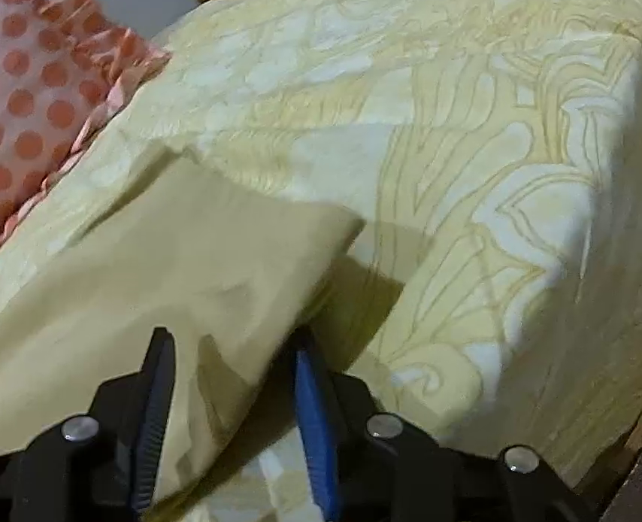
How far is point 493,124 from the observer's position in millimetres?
140

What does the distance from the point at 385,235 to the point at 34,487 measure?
112 millimetres

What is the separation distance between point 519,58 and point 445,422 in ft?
0.422

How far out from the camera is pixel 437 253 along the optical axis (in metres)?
0.126

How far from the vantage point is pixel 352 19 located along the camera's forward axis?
23.6 centimetres

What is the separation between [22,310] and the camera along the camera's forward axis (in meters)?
0.209

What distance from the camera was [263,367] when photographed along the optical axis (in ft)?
0.399

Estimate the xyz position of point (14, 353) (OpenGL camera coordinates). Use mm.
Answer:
(-154, -51, -196)

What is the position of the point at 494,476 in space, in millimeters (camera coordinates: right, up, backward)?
(35, -41, -77)

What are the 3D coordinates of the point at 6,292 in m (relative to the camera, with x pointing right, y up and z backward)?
(-0.219, -0.026, -0.271)

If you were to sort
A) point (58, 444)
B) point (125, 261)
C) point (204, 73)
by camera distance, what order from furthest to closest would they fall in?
point (204, 73) → point (125, 261) → point (58, 444)

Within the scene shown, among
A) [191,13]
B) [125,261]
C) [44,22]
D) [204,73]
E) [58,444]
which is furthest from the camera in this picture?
[191,13]

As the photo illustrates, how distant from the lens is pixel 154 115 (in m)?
0.306

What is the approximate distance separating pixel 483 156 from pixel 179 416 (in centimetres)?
12.0

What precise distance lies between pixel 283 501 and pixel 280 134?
142 mm

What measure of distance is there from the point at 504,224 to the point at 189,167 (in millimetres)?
150

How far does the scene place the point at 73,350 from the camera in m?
0.170

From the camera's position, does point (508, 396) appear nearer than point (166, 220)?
Yes

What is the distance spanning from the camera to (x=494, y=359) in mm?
104

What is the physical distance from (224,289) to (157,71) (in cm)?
31.2

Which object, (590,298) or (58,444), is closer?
(58,444)

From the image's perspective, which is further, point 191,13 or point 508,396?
point 191,13

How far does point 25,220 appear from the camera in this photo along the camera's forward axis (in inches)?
13.68
